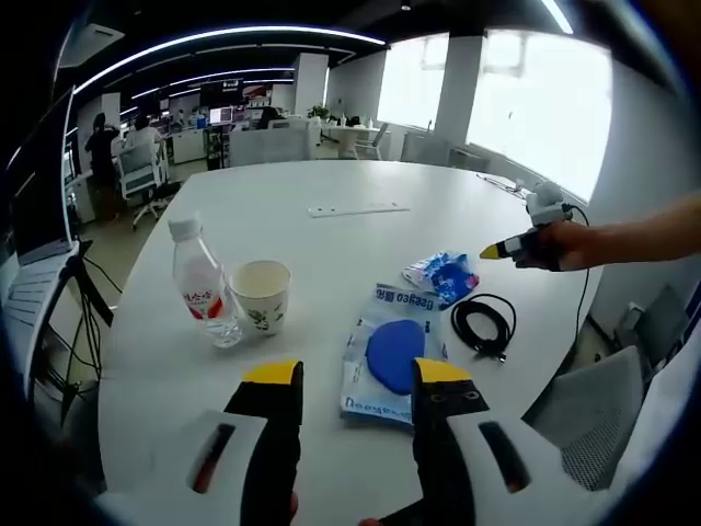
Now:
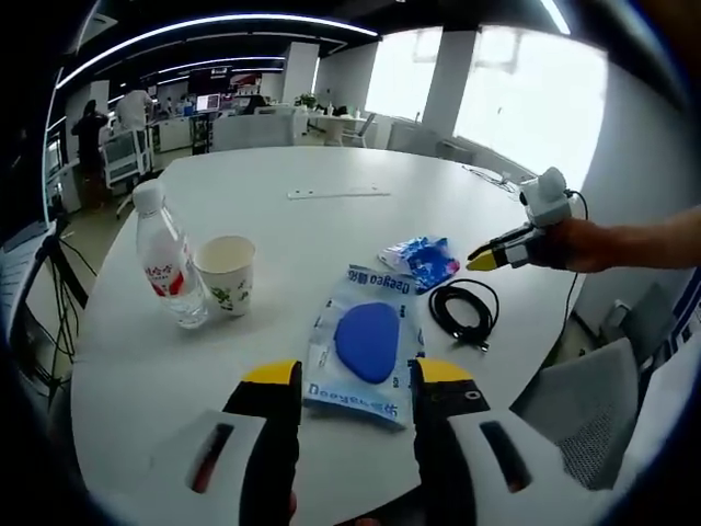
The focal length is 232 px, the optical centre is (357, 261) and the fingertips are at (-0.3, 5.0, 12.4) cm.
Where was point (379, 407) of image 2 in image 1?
[407, 416]
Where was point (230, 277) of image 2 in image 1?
[268, 301]
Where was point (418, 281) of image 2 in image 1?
[441, 297]
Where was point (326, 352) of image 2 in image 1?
[359, 367]
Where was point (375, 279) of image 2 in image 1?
[401, 297]
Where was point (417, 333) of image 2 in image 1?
[441, 347]
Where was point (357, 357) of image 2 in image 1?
[387, 371]
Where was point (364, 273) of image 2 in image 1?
[390, 291]
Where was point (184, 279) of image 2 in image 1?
[223, 304]
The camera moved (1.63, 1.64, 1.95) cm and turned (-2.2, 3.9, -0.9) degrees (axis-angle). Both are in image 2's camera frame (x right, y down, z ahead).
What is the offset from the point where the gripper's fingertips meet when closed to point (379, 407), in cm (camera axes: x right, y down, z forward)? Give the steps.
In image 1: (407, 416)
Lens distortion: too large to triangulate
Depth by eye: about 18.7 cm
Right of the camera: about 2.1 cm
Down from the camera: about 13.8 cm
Offset = (right, down, depth) - fingertips = (2.1, 13.8, 18.7) - (-0.3, 5.0, 12.4) = (2.4, 8.8, 6.3) cm
Between the fingers? no
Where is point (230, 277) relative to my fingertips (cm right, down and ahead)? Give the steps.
In image 1: (268, 301)
Lens distortion: too large to triangulate
Depth by eye: about 21.0 cm
Right of the camera: about -12.9 cm
Down from the camera: about 1.7 cm
Offset = (right, down, depth) - fingertips = (-12.9, 1.7, 21.0) - (-0.3, 5.0, 12.4) = (-12.6, -3.3, 8.6) cm
Between the fingers? no
